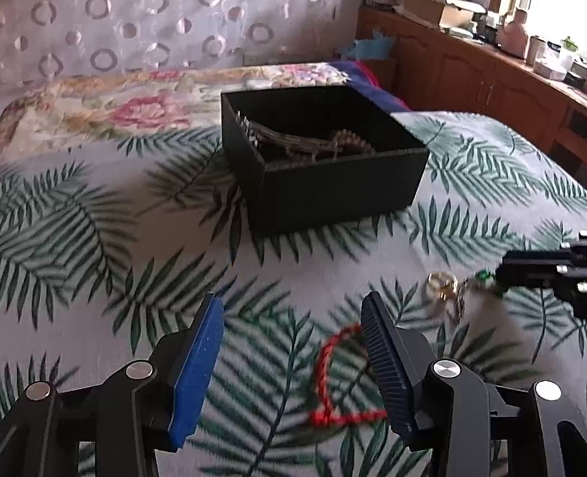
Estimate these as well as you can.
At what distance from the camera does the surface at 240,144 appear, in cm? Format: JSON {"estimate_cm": 24.3}
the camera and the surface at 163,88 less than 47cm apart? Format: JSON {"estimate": false}
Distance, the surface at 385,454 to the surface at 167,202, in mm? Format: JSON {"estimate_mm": 225}
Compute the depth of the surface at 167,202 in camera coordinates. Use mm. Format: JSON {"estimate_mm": 261}
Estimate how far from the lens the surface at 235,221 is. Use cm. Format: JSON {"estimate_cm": 25.3}
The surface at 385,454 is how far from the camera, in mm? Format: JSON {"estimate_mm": 145}
